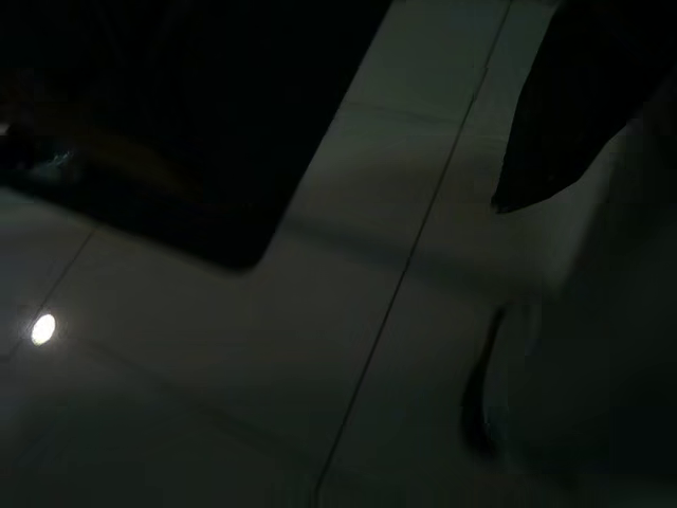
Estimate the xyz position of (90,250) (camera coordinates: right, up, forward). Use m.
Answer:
(-0.421, 0.018, 0.702)

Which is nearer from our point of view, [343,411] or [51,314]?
[343,411]

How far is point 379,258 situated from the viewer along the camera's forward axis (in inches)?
22.77

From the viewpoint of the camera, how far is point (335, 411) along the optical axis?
20.21 inches

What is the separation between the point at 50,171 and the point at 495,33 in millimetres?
836

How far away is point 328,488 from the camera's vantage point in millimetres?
478

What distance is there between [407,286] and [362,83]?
37.2 cm

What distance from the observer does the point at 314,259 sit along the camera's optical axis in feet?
1.97

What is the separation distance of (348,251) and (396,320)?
12.0cm

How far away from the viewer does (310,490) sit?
0.48m

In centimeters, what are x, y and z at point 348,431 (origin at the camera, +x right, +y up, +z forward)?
(1.1, -20.4, 50.0)

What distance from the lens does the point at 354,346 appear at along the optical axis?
1.773 feet

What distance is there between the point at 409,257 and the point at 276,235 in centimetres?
20.2

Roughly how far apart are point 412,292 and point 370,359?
0.10 m

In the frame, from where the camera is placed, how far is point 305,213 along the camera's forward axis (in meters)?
0.63

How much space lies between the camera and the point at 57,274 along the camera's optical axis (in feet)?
2.31

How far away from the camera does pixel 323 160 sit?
66.3cm

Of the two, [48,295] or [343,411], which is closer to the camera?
[343,411]

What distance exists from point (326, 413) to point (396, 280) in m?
0.19

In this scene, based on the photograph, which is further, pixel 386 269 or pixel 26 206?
pixel 26 206

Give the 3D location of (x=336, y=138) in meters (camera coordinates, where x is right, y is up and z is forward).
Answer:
(-0.004, 0.197, 0.674)
